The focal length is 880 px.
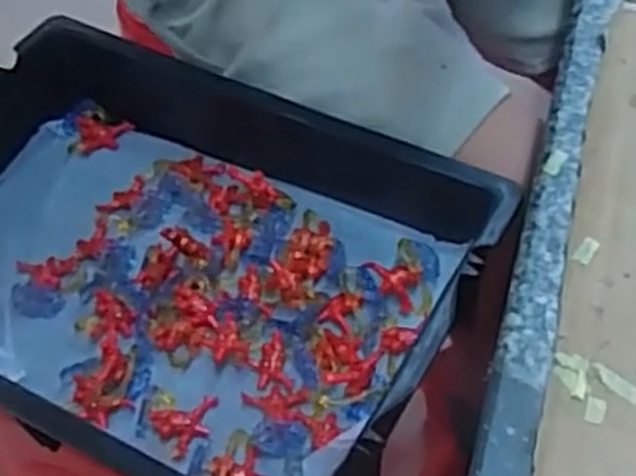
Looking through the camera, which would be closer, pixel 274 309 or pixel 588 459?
pixel 588 459

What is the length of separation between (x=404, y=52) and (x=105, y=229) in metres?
0.284

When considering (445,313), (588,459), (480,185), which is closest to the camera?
(588,459)

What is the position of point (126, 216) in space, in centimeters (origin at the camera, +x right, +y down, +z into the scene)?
(-15.8, -1.7, 74.9)

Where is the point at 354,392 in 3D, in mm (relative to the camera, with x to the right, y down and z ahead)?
(26, 108, 612)

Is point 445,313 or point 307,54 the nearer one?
point 445,313

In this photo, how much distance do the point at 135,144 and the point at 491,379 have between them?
0.514 metres

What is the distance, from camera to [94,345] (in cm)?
66.8

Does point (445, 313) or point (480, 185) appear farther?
point (480, 185)

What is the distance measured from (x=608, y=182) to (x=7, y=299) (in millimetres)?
483

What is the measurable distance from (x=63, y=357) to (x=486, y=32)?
552 mm

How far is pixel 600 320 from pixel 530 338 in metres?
0.032

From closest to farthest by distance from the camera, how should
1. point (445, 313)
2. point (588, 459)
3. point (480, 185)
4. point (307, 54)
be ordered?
point (588, 459)
point (445, 313)
point (480, 185)
point (307, 54)

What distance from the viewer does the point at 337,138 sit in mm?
689

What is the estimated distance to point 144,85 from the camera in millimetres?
770

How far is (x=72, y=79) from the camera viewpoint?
78.2cm

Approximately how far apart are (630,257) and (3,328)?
48.2 cm

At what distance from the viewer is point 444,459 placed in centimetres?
98.9

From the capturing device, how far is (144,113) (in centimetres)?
79.6

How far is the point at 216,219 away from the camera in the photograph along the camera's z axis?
735mm

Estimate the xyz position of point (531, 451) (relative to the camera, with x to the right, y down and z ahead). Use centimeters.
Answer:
(8.7, 8.7, 35.2)

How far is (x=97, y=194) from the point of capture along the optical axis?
777mm

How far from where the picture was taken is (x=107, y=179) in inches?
31.10
